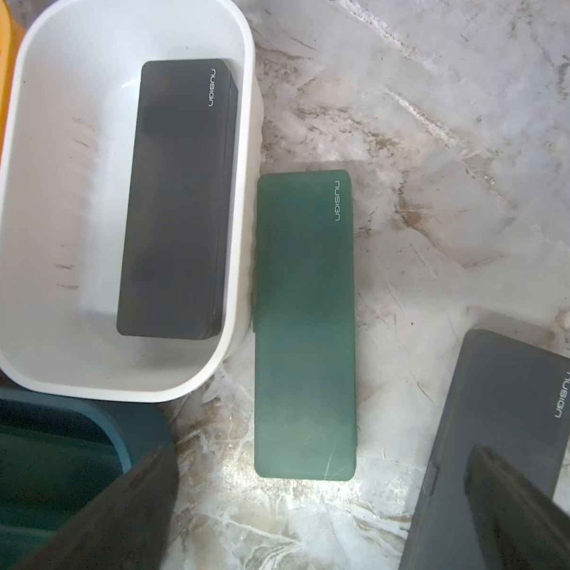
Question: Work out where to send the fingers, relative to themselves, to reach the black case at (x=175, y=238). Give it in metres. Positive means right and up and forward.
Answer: (-0.108, 0.012, 0.156)

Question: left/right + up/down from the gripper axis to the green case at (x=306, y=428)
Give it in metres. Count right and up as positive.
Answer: (-0.013, -0.088)

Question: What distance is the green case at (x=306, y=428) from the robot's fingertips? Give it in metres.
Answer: 0.125

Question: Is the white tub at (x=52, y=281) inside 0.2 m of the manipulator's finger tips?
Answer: No

